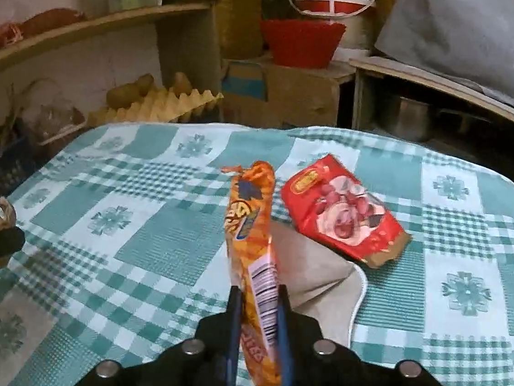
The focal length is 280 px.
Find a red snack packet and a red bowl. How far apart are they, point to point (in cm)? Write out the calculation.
Red snack packet: pixel (340, 212), depth ≈ 20.5 cm
Red bowl: pixel (302, 40), depth ≈ 58.0 cm
Offset in the image plane ≈ 43.1 cm
Depth offset = 58.0 − 20.5 = 37.5 cm
Total distance = √(offset in the image plane² + depth offset²) = √(43.1² + 37.5²) = 57.1 cm
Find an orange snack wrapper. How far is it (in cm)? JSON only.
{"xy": [254, 258], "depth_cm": 11.7}
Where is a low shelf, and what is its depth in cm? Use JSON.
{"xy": [484, 102], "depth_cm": 41.3}
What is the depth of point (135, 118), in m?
0.603
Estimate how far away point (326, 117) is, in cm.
56.7
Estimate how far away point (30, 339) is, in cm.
14.4
